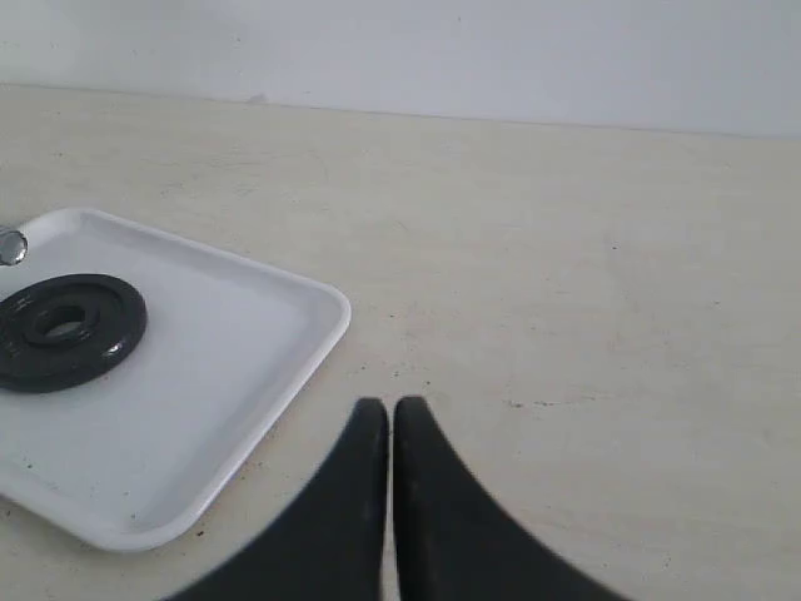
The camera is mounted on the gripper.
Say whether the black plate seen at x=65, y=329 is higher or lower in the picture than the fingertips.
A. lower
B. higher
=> B. higher
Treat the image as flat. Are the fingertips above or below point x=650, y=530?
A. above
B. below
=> A. above
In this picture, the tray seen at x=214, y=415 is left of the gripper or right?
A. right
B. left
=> B. left
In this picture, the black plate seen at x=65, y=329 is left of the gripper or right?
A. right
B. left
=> B. left
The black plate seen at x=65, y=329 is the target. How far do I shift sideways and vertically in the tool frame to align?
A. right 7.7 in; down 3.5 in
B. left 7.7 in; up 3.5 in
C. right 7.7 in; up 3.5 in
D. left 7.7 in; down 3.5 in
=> D. left 7.7 in; down 3.5 in
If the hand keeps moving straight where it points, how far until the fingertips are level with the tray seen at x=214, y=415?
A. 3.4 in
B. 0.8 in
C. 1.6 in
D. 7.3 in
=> D. 7.3 in
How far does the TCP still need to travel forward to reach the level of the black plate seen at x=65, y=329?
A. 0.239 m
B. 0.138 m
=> A. 0.239 m
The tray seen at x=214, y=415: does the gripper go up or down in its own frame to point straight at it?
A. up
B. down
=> B. down
